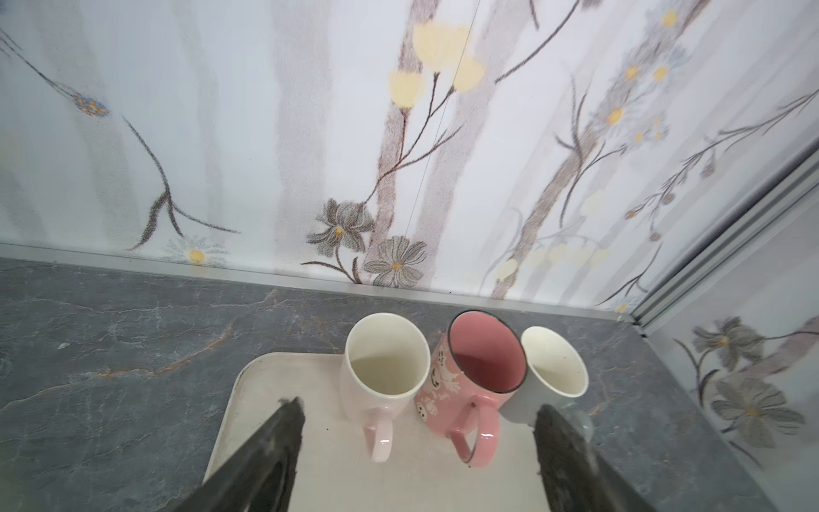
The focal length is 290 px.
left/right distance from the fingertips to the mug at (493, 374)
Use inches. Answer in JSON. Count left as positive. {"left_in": -3.4}
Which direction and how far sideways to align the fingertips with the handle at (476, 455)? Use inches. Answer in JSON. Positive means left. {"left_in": -1.9}
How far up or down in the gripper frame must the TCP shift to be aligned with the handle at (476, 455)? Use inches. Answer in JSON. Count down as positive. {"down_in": 6.2}
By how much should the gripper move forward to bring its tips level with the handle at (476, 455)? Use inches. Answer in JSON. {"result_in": 3.1}
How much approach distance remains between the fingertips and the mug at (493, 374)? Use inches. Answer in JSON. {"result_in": 6.5}
